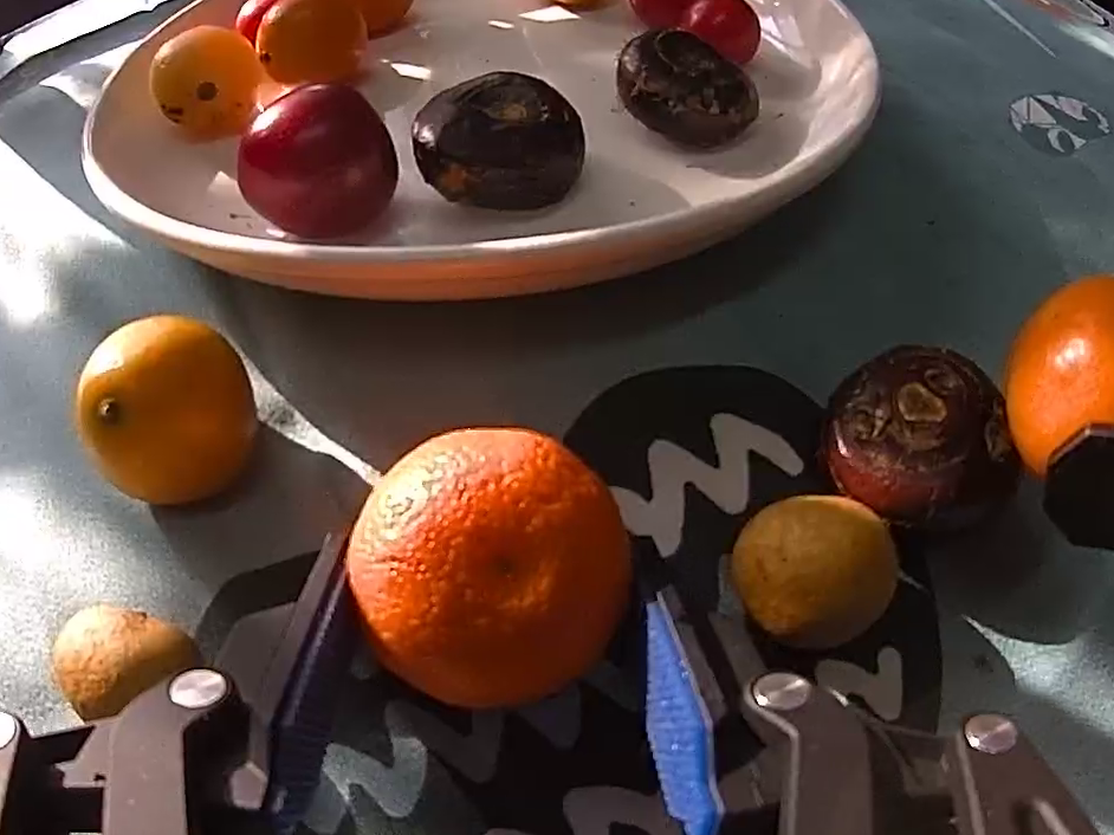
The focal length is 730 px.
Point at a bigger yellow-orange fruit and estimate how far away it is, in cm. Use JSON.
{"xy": [490, 548], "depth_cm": 10.0}
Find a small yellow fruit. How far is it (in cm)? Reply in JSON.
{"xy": [813, 569], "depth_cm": 10.5}
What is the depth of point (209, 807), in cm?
6.2
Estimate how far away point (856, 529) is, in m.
0.107
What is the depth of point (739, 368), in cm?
15.4
